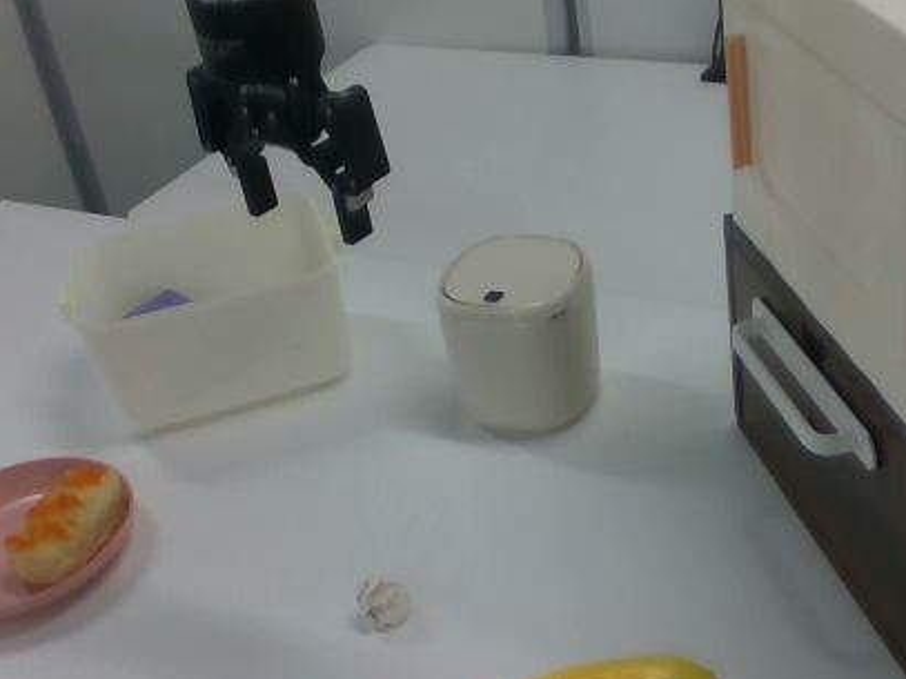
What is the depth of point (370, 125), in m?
0.82
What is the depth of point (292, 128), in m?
0.83
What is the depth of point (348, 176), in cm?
82.6
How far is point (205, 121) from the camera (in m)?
0.89
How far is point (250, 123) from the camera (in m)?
0.86
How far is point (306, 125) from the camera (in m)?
0.83
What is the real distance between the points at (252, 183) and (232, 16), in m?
0.15
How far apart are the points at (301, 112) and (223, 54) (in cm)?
5.7
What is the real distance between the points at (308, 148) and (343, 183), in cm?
3.0
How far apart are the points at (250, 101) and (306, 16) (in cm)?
7.3
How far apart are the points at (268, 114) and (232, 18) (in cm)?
6.8
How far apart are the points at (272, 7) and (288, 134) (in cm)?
8.2
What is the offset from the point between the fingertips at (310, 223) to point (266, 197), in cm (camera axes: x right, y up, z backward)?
-3.4, 2.0, -2.1
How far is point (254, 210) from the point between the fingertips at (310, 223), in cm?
4.5
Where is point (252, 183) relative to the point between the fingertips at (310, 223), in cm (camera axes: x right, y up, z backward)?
-4.0, 2.8, -0.9
